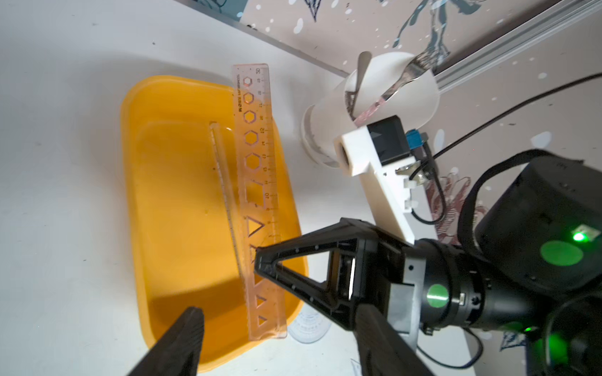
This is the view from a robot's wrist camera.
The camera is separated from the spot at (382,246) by 16.8 cm.
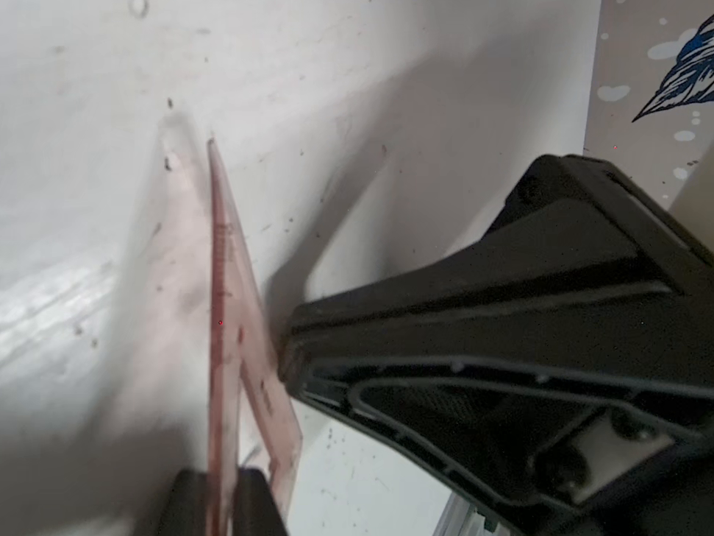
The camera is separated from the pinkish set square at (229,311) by 9.4 cm.
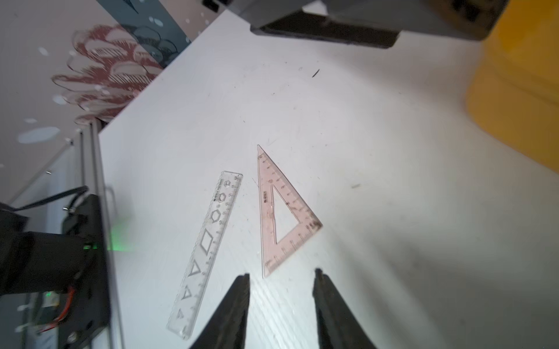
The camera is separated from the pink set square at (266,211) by 19.7 cm.
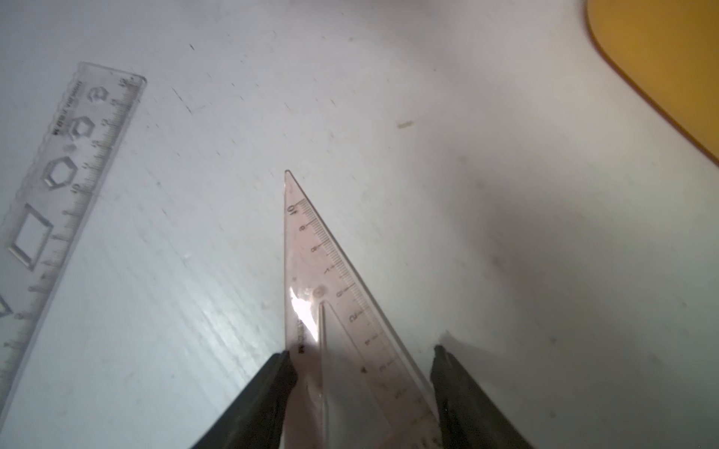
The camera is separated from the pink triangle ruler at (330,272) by 10.2 cm.
